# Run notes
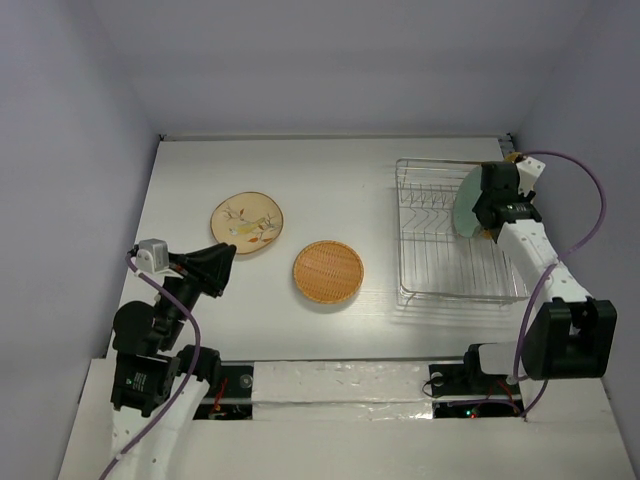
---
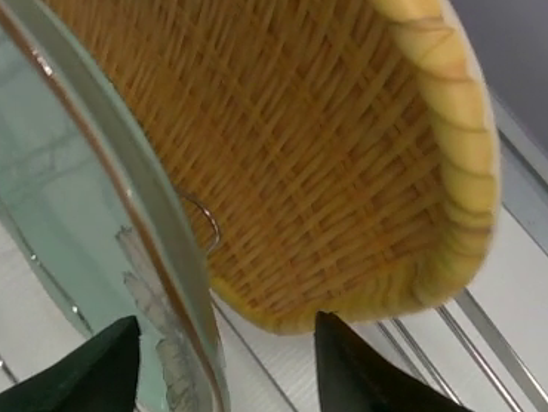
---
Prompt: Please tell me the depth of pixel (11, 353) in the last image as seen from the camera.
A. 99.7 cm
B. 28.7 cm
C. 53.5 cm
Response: B. 28.7 cm

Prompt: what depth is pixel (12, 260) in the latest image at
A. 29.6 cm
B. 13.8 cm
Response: A. 29.6 cm

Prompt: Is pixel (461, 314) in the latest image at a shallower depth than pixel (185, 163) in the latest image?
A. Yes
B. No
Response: B. No

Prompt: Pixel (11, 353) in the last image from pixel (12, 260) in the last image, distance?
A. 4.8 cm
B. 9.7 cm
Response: A. 4.8 cm

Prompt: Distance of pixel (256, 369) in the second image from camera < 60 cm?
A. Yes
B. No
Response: A. Yes

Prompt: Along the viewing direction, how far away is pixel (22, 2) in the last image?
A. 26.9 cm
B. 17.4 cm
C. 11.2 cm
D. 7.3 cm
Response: C. 11.2 cm

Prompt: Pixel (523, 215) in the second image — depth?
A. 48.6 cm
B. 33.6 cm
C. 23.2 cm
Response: B. 33.6 cm

